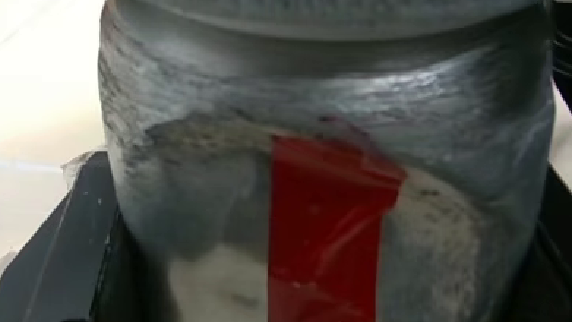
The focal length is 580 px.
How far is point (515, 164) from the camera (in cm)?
5.8
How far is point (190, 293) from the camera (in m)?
0.065
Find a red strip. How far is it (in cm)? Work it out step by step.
Pixel: (335, 193)
Opposite edges: (267, 292), (374, 296)
Size in pixels = √((374 - 267)² + (296 - 292)²) = 107 px
True size ≈ 1.1 cm
Distance = focal length · true size / size in pixels = 580 · 1.1 / 107 = 6.0 cm
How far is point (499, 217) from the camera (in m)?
0.058
